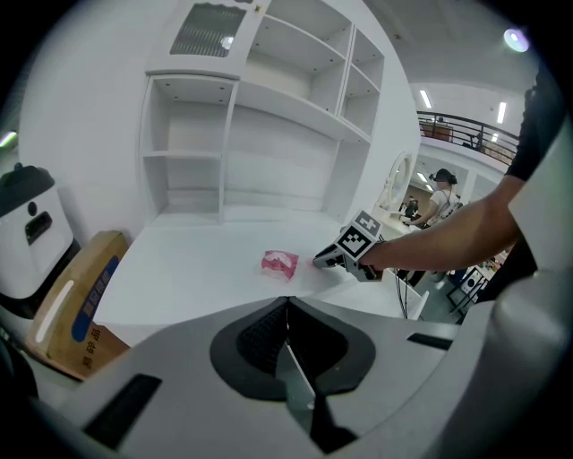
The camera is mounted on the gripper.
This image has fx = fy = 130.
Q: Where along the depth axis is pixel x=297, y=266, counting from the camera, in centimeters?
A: 38.0 centimeters
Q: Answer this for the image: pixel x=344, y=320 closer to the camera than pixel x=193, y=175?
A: Yep
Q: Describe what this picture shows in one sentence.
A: A wide-angle gripper camera looks over a white desk with shelves above it, where a pink packet lies near a gloved hand wearing a black-and-white marker.
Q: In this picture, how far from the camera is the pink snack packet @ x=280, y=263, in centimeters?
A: 32.8 centimeters
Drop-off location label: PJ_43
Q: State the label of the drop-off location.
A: The drop-off location label is PJ_43.
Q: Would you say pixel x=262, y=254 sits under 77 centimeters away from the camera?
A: Yep
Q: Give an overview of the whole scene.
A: A white desk with built-in shelves and a cabinet stands against a white wall, with a pink packet on its surface and a person's arm reaching in from the right. A cardboard box and a white and black object sit to the left of the desk. In the background on the right, another person wearing a dark cap stands in a large room with ceiling lights and an upper railing.
